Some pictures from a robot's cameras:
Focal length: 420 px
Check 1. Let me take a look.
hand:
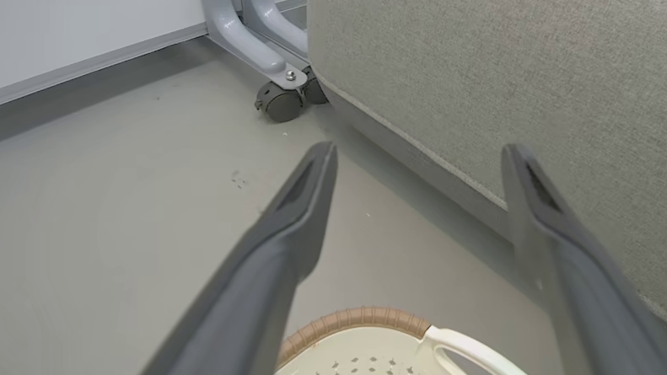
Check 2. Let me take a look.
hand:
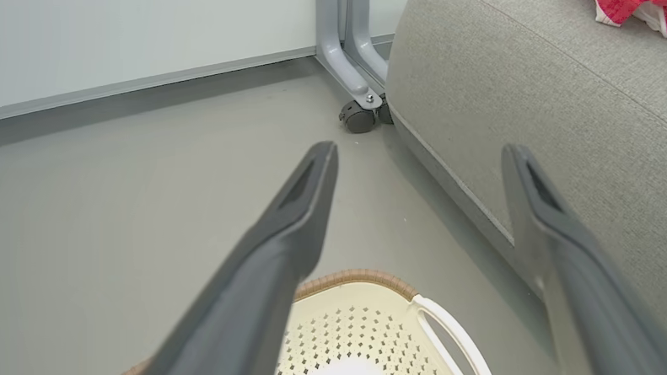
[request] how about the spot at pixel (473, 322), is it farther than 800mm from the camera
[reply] no
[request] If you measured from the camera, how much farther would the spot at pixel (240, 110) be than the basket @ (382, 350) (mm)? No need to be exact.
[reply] 323mm
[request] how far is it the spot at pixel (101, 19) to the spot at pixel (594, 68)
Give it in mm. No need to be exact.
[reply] 646mm
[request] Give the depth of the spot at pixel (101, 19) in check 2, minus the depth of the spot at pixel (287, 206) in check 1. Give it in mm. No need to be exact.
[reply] 528mm
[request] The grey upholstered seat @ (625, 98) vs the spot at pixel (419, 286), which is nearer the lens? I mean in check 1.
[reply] the grey upholstered seat @ (625, 98)
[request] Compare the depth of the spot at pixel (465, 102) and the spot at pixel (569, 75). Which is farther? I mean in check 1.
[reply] the spot at pixel (465, 102)
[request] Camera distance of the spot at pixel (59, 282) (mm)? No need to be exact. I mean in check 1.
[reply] 455mm
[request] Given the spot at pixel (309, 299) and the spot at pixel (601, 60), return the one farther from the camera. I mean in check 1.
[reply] the spot at pixel (309, 299)
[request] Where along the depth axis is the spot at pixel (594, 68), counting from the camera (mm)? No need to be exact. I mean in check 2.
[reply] 338mm
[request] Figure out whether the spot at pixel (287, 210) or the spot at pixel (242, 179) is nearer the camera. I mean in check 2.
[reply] the spot at pixel (287, 210)
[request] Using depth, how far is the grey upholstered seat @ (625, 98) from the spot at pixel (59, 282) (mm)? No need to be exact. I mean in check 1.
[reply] 523mm
